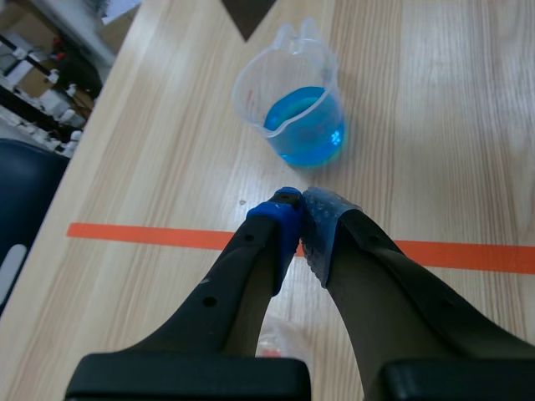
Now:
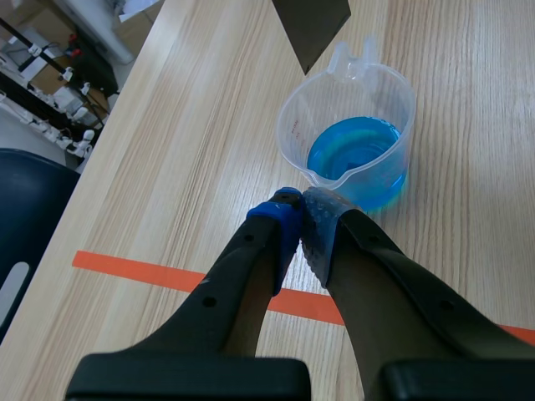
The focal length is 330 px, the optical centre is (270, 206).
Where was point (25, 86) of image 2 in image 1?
[11, 90]
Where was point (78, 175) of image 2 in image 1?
[68, 162]
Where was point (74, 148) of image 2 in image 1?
[63, 149]
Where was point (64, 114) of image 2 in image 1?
[51, 116]
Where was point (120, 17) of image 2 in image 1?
[103, 19]
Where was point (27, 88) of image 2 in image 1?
[13, 91]
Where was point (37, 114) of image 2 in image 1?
[24, 116]
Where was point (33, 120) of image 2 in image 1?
[21, 123]
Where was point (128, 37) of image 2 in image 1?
[111, 39]
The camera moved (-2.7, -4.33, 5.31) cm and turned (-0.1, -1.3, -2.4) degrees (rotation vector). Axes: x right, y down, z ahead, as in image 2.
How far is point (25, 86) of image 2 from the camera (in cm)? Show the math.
Same point in image 1: (11, 90)
Lens distortion: small
Corrected for the turn = (11, 90) rotated by (0.1, 1.3, 2.4) degrees = (28, 81)
Shift in y = 81 - 86 = -5 px, too small to triangulate
Estimated depth ~ 157.4 cm
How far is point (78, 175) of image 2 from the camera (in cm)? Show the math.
Same point in image 1: (68, 162)
Lens distortion: small
Corrected for the turn = (68, 162) rotated by (0.1, 1.3, 2.4) degrees = (80, 154)
Shift in y = 154 - 175 = -21 px
Pixels from centre = 154 - 206 = -52 px
Depth = (focal length * move down - pixels from centre * move ahead) / shift = (330 * (-4.33) - (-52) * 5.31) / (-21) = (-1428.9 - (-276.12)) / (-21) = -1152.78 / (-21) = 54.9 cm
